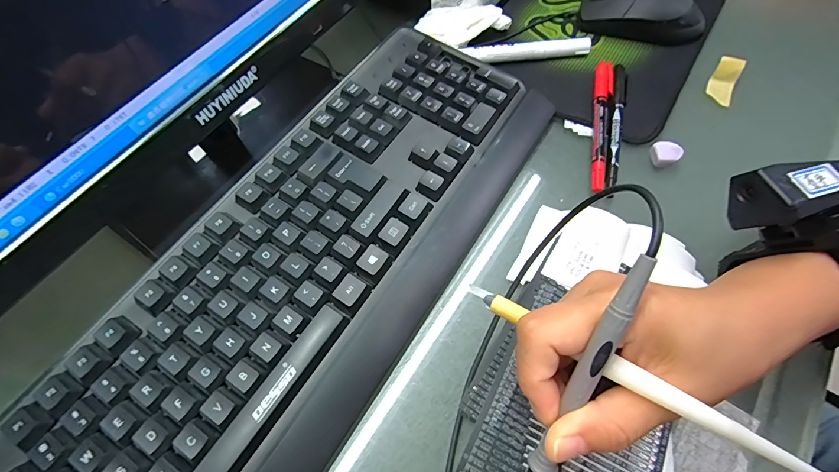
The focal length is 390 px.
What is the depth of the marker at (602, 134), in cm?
32.5
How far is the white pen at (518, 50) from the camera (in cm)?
36.9
